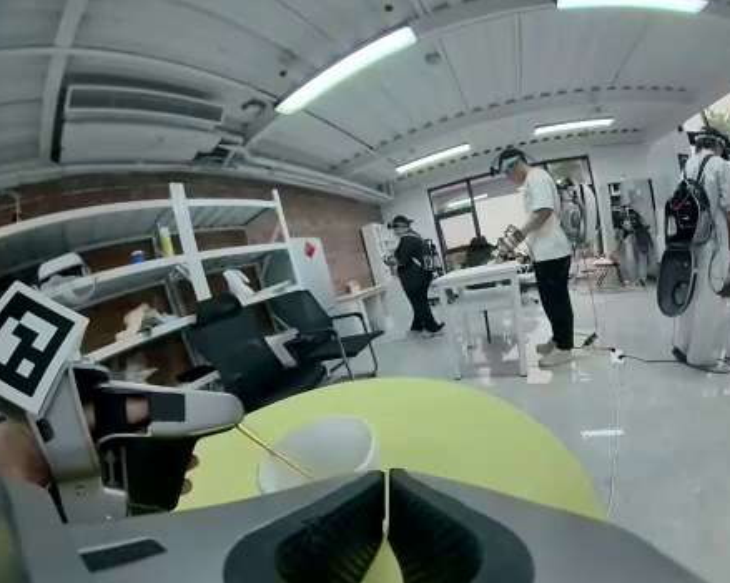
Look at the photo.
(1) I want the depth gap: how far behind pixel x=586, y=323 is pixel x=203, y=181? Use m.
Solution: 0.42 m more distance.
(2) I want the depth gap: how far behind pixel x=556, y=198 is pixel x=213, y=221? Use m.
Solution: 0.94 m more distance.
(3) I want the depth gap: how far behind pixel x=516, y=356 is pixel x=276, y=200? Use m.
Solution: 0.62 m more distance.
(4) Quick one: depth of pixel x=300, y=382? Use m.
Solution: It's roughly 1.50 m from the lens.
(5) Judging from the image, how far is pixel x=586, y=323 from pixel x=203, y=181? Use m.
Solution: Best guess: 4.80 m.
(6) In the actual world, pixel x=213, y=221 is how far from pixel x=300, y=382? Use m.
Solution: Estimated: 2.05 m.
